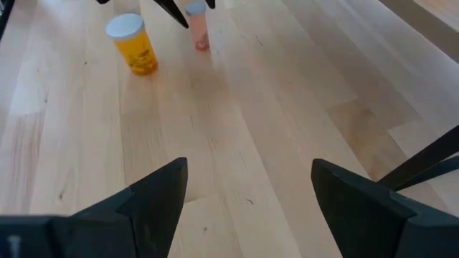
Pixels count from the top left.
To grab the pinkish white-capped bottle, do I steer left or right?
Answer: Confirmed: left.
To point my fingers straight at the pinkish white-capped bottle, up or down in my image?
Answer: Shift up.
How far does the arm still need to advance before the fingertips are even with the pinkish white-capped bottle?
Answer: That'd be 9.3 in.
